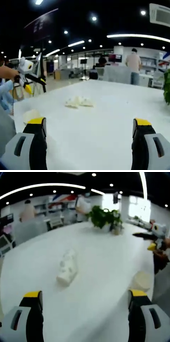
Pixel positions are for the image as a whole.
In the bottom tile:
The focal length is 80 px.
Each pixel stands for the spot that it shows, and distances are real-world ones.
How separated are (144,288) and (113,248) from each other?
1.324 ft

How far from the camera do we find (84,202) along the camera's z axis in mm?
1294

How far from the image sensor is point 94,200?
4868 mm

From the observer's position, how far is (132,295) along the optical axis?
77 millimetres

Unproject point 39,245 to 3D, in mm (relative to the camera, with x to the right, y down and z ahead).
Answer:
(-418, -112, 592)

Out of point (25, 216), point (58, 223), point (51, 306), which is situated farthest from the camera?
point (58, 223)

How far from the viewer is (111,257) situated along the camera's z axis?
0.426 meters

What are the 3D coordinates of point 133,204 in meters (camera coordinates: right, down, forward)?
(3.227, -3.491, 3.324)

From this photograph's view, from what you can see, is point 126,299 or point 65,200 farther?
point 65,200

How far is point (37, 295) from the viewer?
78 mm

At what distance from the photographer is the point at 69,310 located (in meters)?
0.197

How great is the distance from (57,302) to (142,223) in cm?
352.5

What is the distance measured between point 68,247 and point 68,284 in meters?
0.319

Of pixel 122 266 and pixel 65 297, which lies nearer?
pixel 65 297

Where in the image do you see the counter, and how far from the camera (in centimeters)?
(103, 270), 34.3 centimeters

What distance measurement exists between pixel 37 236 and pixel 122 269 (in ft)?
3.302

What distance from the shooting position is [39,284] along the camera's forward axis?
27.5 cm

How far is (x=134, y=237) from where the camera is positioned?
741mm
